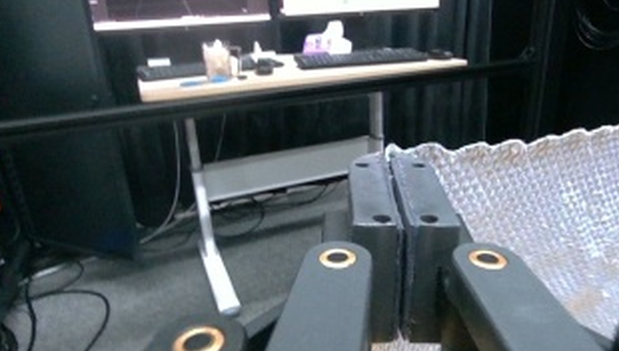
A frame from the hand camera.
From where the picture was taken, the spot at pixel (76,60) is about 1.29 m away.
The spot at pixel (584,58) lies at roughly 1.28 m from the camera.
The camera is separated from the spot at pixel (82,236) by 1.58 m.
